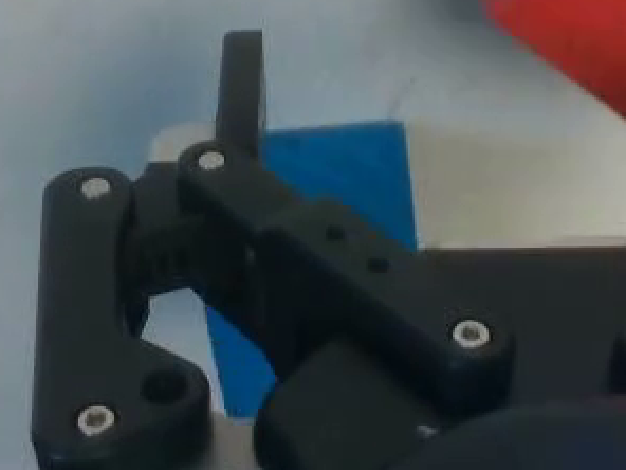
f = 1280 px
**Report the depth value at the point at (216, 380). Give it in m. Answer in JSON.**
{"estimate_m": 0.377}

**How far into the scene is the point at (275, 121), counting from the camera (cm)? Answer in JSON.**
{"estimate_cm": 31.5}

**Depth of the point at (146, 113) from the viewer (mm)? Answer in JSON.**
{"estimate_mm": 312}

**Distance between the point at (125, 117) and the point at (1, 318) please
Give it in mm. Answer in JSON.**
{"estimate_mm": 82}

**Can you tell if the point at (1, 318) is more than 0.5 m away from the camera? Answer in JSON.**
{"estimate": false}

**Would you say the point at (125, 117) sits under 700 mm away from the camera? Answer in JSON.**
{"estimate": true}

